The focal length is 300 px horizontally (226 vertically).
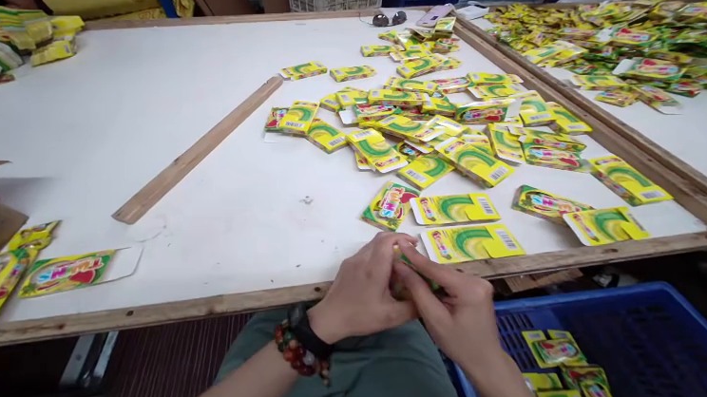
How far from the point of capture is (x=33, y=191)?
46.9 centimetres

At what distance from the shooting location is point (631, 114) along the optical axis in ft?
2.67

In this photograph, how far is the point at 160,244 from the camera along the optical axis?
1.404 feet

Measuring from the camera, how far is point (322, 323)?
1.048 feet

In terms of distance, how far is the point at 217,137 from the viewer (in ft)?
1.77

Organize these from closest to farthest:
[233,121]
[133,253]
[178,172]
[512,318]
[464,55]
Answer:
[133,253] → [178,172] → [233,121] → [464,55] → [512,318]

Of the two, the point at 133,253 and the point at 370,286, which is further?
the point at 133,253

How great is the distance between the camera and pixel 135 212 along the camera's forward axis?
0.43 metres

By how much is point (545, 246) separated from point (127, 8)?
7.847ft

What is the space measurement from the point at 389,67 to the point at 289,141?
423mm

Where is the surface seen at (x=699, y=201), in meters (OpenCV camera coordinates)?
(0.529, -0.002, 0.504)

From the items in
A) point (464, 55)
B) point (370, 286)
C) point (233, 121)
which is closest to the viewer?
point (370, 286)

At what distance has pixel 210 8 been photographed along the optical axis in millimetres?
1625

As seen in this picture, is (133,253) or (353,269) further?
(133,253)

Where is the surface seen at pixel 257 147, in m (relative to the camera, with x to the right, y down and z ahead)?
(-0.182, -0.127, 0.536)

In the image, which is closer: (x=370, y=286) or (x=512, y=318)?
(x=370, y=286)

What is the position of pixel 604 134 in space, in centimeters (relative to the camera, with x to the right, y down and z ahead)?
(49.1, -17.1, 59.4)

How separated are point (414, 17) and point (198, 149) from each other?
0.99 metres

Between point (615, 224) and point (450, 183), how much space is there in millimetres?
219

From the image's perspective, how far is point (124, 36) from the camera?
0.82m

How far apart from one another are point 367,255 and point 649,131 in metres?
1.00

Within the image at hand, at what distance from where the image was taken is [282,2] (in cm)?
176.6

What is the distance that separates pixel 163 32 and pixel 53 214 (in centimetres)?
91.0
